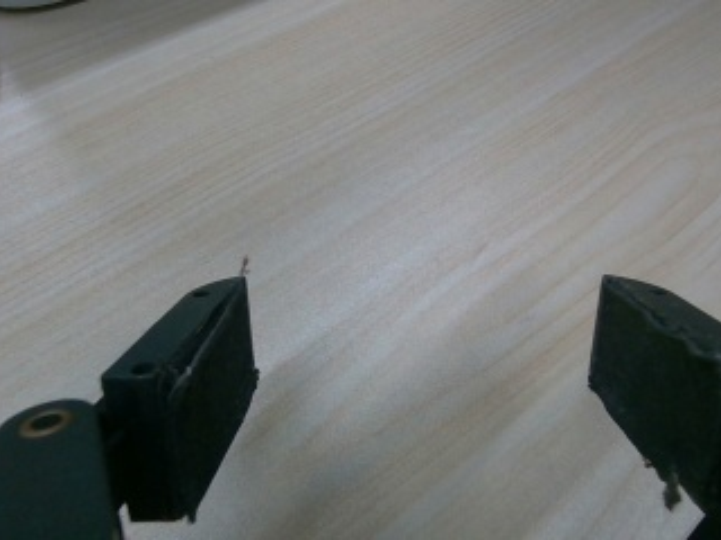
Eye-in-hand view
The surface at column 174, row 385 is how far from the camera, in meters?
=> Roughly 0.066 meters
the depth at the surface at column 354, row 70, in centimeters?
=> Roughly 16.9 centimeters
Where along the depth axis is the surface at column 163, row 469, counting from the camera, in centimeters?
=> Roughly 6.5 centimeters
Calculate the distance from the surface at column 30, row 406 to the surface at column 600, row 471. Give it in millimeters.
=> Roughly 134 millimeters
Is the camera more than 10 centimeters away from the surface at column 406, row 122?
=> Yes
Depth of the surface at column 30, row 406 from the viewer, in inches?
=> Roughly 4.6 inches
